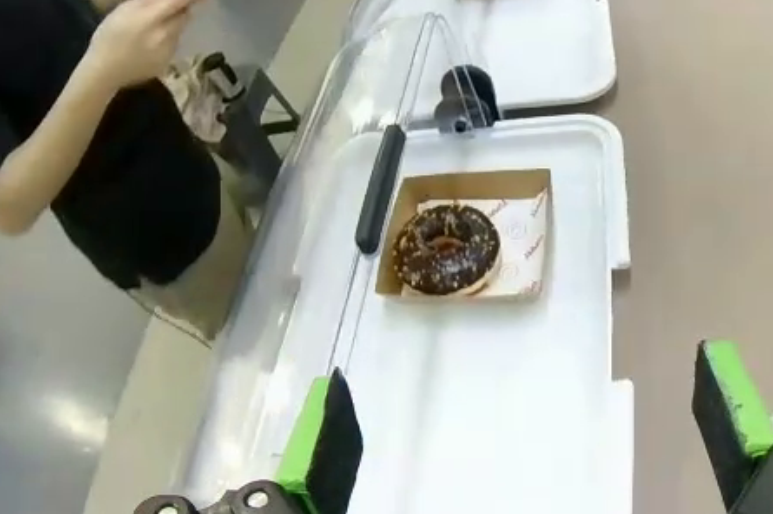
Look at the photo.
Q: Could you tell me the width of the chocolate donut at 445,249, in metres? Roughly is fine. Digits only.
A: 0.09
